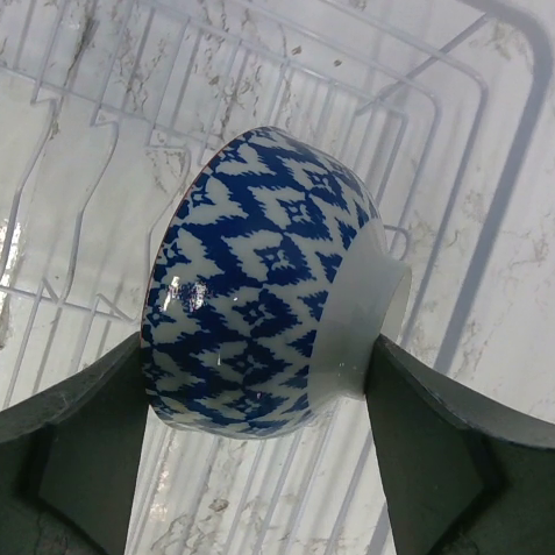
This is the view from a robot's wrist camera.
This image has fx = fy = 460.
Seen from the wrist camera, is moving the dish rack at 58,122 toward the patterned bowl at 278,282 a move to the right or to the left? Right.
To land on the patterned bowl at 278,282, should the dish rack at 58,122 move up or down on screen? Down.
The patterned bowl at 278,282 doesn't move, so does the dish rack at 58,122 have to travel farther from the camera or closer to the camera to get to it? Closer.
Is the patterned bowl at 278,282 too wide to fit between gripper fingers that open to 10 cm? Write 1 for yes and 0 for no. 0
